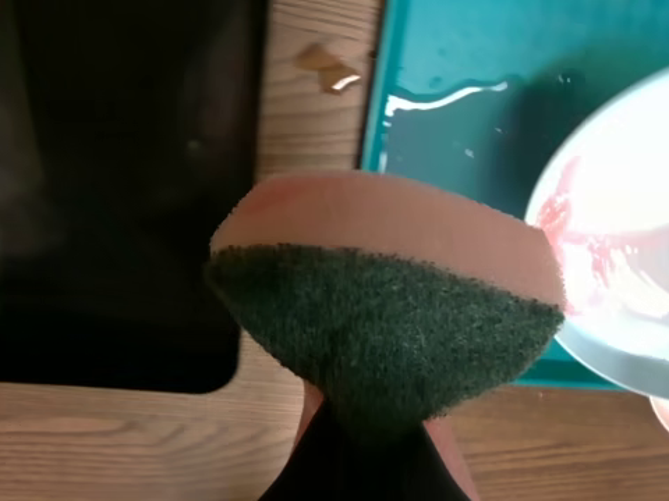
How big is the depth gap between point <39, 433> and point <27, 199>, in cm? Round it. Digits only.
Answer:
6
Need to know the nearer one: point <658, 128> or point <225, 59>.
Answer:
point <658, 128>
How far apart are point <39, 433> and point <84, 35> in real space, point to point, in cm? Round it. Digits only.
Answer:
28
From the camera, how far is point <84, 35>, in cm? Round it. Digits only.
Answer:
26
